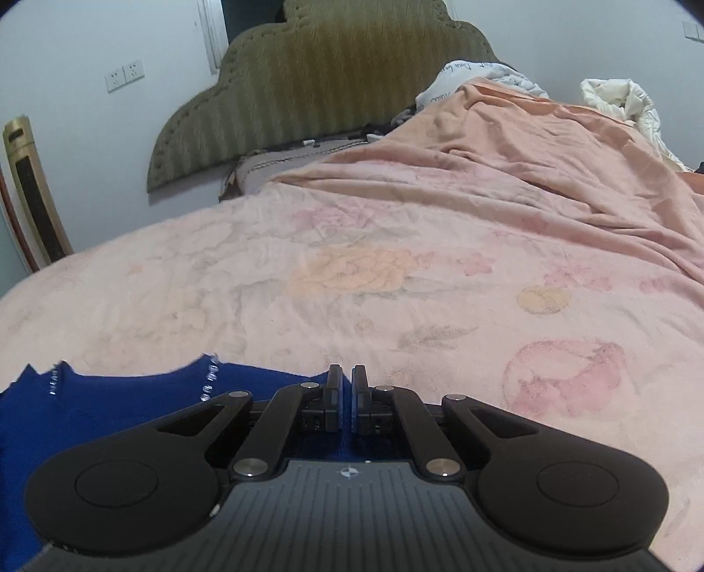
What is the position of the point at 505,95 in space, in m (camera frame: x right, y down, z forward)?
(0.293, -0.372, 0.476)

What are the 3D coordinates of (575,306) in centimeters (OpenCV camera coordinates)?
(15.3, 0.7, 18.2)

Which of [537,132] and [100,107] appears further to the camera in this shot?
[100,107]

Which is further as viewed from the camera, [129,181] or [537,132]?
[129,181]

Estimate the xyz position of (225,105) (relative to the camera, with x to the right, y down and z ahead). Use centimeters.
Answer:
(-48.6, -75.4, 107.6)

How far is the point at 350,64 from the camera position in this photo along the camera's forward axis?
1152mm

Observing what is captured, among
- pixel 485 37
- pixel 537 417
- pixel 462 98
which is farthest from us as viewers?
pixel 485 37

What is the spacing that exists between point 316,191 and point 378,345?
32.6 centimetres

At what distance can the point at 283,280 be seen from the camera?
0.275m

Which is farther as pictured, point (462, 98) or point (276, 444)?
point (462, 98)

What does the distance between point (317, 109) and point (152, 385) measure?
1326 millimetres

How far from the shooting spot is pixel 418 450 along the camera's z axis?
63mm

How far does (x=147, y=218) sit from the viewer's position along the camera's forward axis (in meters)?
1.196

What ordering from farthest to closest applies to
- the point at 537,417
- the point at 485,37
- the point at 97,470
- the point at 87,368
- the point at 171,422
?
the point at 485,37, the point at 87,368, the point at 537,417, the point at 171,422, the point at 97,470

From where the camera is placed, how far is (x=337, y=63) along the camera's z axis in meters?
1.132

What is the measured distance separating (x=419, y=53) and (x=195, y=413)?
5.494 ft

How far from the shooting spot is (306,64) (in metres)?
1.093

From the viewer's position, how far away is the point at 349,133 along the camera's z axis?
4.301ft

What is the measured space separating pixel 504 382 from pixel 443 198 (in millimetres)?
237

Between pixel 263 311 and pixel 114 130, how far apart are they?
1340 mm

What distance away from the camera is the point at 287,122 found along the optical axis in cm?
120.3

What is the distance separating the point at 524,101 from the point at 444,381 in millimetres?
567

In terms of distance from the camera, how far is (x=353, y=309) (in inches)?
8.91
